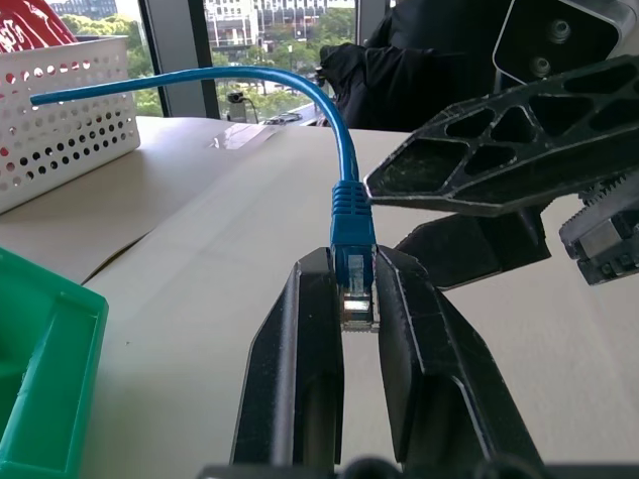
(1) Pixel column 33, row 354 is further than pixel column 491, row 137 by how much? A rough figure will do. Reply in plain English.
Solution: Pixel column 33, row 354 is farther by 10 cm.
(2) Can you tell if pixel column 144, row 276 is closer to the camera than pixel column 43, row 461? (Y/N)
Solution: N
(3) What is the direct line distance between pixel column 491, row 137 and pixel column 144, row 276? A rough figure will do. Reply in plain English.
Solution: About 28 cm, straight-line.
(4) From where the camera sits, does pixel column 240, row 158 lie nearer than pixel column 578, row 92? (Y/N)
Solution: N
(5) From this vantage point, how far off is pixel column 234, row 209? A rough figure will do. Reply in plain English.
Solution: I'd estimate 39 cm.
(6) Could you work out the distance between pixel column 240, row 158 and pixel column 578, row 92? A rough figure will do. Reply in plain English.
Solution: I get 46 cm.
